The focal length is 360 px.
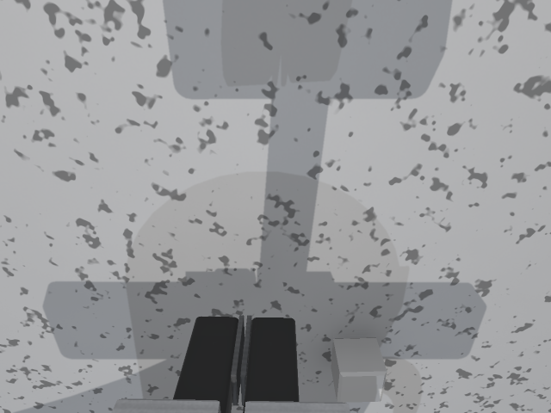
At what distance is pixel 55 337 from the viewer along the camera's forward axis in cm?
16.7

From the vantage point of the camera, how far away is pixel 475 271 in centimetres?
15.2

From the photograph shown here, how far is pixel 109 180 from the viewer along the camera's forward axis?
0.130 meters

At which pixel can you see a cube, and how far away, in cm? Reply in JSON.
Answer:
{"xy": [357, 370], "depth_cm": 15.3}

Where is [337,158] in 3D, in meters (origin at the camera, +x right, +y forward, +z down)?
(0.022, 0.127, -0.017)

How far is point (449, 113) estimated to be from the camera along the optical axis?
0.120 meters

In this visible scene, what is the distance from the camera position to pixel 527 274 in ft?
0.501

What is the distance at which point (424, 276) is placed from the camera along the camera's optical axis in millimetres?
153

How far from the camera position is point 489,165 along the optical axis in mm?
129

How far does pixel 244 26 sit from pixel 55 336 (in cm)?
15.7

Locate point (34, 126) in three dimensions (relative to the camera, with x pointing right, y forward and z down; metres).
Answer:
(-0.080, 0.120, -0.027)

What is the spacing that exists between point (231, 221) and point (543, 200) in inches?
4.63

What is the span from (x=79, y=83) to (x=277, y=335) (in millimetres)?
99

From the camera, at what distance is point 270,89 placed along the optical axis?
115mm

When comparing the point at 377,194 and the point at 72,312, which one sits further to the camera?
the point at 72,312

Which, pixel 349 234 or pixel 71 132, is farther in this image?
pixel 349 234

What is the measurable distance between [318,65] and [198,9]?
0.039m

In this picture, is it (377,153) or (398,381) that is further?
(398,381)
